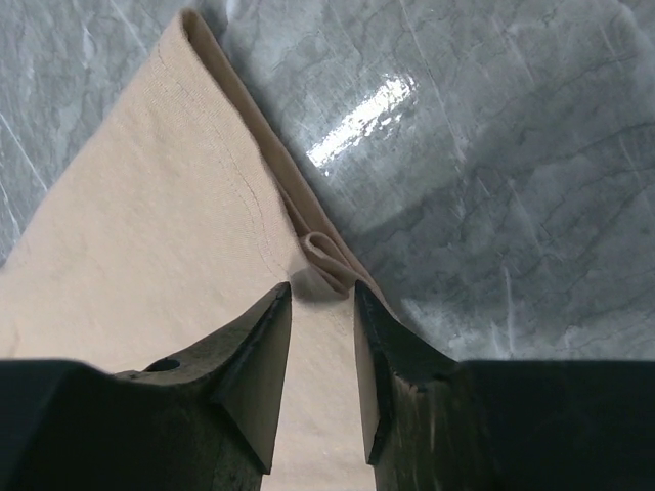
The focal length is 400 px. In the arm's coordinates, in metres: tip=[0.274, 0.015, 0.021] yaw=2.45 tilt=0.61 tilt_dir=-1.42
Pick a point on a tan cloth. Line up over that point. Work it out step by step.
Tan cloth: pixel (162, 232)
Going straight down, the gripper lands at: (324, 290)
Offset right in the picture ≈ -0.090 m
Offset up in the picture ≈ 0.002 m
Picture right, in the arm's axes = (cos(yaw), sin(yaw)) = (cos(2.45), sin(2.45)) = (-0.770, 0.638)
Picture up, in the arm's axes = (-sin(yaw), cos(yaw)) = (-0.638, -0.770)
Move = offset right * picture right + offset up * picture up = -0.090 * (-0.770, 0.638) + 0.002 * (-0.638, -0.770) = (0.068, -0.059) m
Target = tip + move = (0.274, 0.015) + (0.068, -0.059) = (0.342, -0.044) m
Length of the move = sqrt(0.068^2 + (-0.059)^2) = 0.090 m
Lined up already (within 0.02 m)? 0.090 >= 0.02, so no
